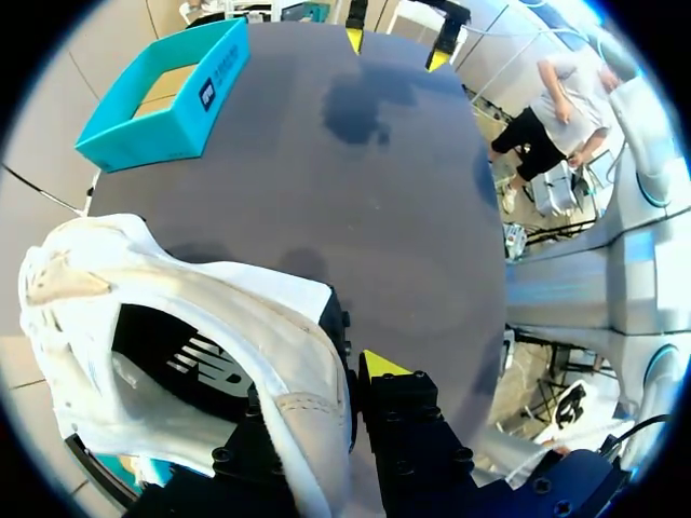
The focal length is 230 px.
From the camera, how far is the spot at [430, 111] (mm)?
445 mm.
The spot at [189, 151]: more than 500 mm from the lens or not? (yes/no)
No.
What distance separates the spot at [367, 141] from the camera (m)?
0.394 m.
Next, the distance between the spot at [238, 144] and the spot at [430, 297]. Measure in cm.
44.4 cm.
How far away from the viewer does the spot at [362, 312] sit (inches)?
13.8 in.
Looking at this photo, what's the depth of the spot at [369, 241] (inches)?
14.4 in.
